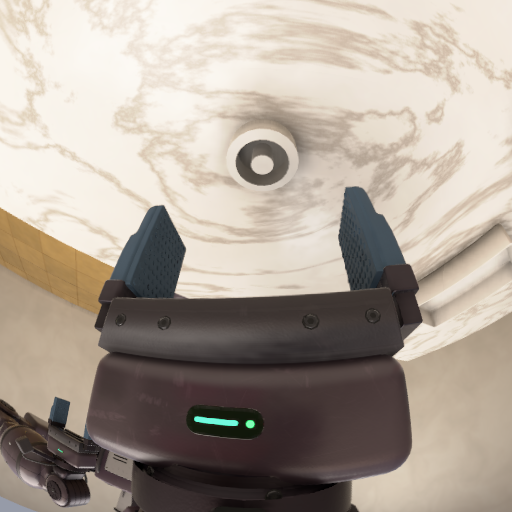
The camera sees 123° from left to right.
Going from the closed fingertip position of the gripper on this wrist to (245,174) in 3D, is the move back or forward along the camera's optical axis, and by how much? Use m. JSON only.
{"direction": "forward", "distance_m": 0.073}

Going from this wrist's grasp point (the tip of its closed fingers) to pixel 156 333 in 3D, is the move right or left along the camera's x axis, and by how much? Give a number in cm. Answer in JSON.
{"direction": "left", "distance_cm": 3.0}

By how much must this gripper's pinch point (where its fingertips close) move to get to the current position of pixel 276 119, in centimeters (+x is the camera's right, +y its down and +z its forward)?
(1.8, -9.6, 4.9)

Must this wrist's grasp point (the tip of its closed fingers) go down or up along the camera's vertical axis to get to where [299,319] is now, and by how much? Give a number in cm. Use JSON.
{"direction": "down", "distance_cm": 3.7}

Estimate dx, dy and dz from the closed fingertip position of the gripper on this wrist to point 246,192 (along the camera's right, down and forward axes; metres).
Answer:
(-0.009, -0.046, 0.111)

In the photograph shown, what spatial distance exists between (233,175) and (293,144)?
5.7 centimetres

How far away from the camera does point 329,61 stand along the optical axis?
135mm

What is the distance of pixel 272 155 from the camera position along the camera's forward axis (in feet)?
0.615

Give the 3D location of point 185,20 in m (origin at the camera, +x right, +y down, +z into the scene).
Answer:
(-0.052, -0.175, 0.110)

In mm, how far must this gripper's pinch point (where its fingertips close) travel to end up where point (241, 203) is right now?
128

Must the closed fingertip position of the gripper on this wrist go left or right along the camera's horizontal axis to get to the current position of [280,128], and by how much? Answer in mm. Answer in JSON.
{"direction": "right", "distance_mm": 20}

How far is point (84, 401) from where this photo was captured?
70.95 inches

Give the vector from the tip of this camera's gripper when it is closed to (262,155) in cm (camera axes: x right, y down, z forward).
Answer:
(0.5, -5.9, 4.6)

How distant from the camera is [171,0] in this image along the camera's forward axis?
94 millimetres

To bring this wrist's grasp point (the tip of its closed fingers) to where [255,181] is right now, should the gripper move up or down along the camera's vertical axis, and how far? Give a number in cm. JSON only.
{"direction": "up", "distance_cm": 4.6}

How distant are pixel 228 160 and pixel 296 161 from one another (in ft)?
0.183

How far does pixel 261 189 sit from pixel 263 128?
0.057 meters

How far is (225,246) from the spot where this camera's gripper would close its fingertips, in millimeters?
181

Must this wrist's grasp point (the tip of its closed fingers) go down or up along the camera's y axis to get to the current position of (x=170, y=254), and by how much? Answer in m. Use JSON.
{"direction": "down", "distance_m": 0.019}

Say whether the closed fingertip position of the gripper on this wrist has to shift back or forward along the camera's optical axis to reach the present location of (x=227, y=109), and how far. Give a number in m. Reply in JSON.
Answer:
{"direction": "forward", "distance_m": 0.043}
